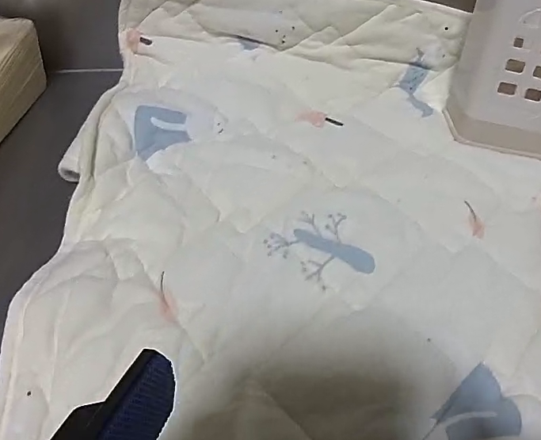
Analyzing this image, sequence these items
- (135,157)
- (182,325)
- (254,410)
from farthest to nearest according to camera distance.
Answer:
(135,157) > (182,325) > (254,410)

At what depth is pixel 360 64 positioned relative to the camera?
403 mm

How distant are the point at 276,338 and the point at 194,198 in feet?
0.345

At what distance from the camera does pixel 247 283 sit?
0.241 m

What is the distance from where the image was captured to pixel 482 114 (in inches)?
13.17

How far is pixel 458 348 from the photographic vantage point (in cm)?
21.5

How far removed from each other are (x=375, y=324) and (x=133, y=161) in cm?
18.0

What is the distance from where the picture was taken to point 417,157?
33.2 centimetres

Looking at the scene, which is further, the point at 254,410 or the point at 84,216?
the point at 84,216

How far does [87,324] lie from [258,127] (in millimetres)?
192

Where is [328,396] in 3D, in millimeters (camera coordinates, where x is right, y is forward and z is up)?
(23, 196, -74)

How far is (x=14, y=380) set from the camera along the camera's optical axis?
0.187 m

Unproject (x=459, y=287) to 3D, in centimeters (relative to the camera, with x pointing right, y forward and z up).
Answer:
(9.9, 24.4, -3.6)

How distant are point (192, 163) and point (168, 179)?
0.069ft

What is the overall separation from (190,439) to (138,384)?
0.310 feet

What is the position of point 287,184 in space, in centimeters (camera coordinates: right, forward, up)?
(1.0, 30.0, 2.2)

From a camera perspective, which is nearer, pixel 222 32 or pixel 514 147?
pixel 514 147

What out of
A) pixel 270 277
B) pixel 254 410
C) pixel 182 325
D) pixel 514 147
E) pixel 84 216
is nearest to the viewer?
pixel 254 410

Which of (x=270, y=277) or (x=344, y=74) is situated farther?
(x=344, y=74)

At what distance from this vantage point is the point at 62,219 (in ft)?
0.939

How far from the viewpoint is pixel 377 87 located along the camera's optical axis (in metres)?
0.399

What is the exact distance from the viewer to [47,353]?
0.643 ft

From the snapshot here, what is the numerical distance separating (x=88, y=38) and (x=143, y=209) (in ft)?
0.774
